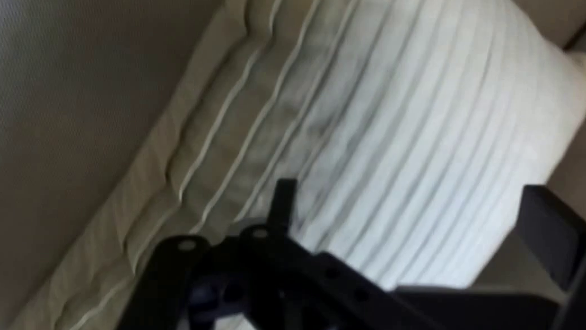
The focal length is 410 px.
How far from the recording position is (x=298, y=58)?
16.8cm

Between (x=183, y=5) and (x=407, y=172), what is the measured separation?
16.1 centimetres

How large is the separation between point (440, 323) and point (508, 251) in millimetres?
283

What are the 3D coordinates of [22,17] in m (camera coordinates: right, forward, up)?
(-0.138, 0.222, 0.076)

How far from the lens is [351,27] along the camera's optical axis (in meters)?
0.163

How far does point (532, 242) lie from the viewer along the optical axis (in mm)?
144

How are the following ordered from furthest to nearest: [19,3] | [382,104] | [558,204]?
[19,3] > [382,104] > [558,204]

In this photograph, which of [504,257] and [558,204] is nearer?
[558,204]

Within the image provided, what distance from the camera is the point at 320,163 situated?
0.571ft

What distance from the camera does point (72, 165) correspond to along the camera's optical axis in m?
0.270

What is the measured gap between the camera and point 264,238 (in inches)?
4.49

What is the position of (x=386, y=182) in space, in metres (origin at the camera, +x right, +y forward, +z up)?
(0.041, 0.178, -0.008)

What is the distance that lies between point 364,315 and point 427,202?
119 mm

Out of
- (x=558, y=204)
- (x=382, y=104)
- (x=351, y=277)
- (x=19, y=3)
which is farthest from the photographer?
(x=19, y=3)

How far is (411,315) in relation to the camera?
7.6 cm

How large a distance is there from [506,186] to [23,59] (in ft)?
0.853

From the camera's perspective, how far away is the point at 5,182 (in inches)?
10.36

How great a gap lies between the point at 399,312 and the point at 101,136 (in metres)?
0.239

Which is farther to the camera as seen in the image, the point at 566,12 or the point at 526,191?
the point at 566,12

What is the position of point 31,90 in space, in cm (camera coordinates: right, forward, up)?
(-14.5, 24.1, 4.1)

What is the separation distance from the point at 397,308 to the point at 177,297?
0.153 ft

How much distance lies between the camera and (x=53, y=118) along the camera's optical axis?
253 mm

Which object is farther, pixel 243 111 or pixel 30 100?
pixel 30 100
